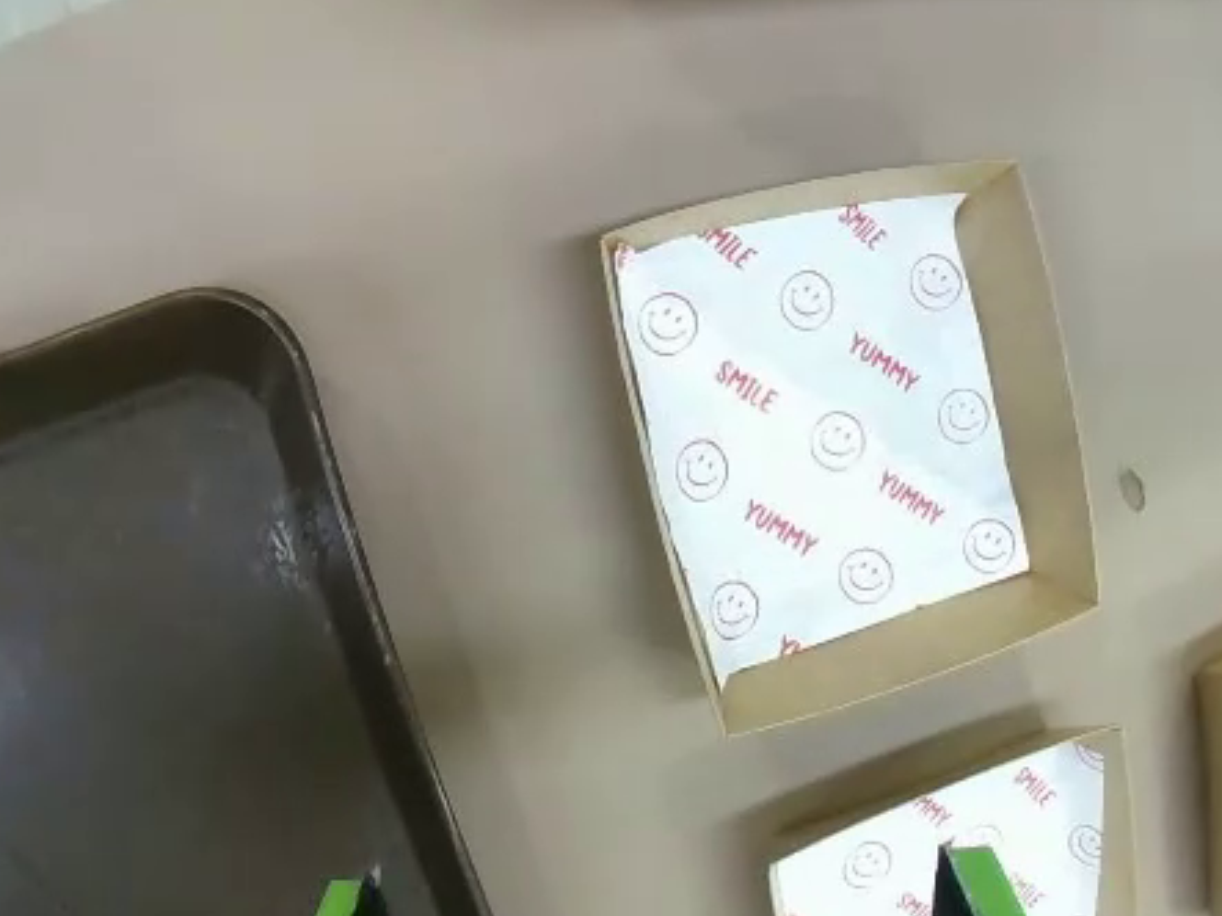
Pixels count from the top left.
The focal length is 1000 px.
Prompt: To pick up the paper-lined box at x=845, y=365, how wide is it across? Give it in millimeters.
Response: 134

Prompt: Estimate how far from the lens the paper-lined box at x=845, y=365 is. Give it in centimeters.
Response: 29.9

